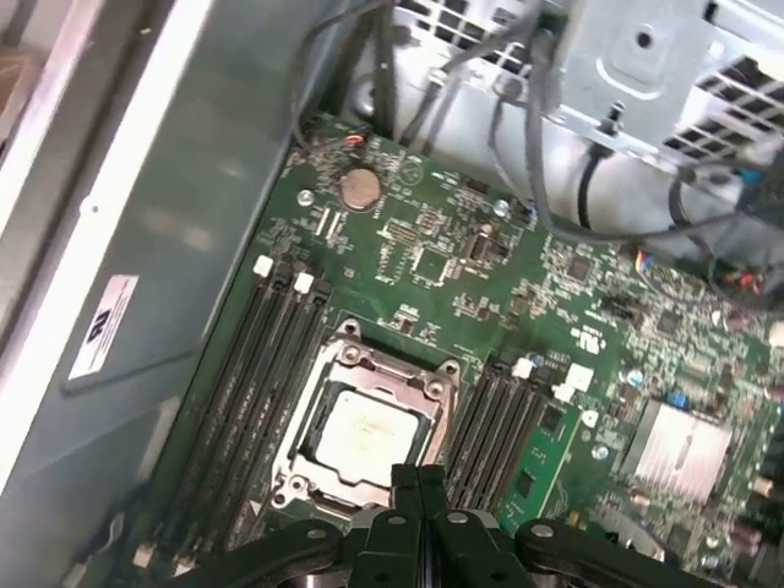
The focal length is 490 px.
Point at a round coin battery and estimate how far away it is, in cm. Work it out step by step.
Pixel: (359, 188)
Opposite edges: (360, 168), (360, 210)
Apparent span = 210 - 168 = 42 px
Actual span: about 2.1 cm
Distance = focal length * actual span / apparent span = 490 * 2.1 / 42 = 24.5 cm
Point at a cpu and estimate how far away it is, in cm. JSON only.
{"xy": [369, 435], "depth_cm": 24.0}
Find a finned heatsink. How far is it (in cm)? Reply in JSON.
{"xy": [680, 453], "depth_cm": 25.1}
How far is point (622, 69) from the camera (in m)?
0.17
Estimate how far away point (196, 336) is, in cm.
22.4
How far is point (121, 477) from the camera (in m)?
0.21
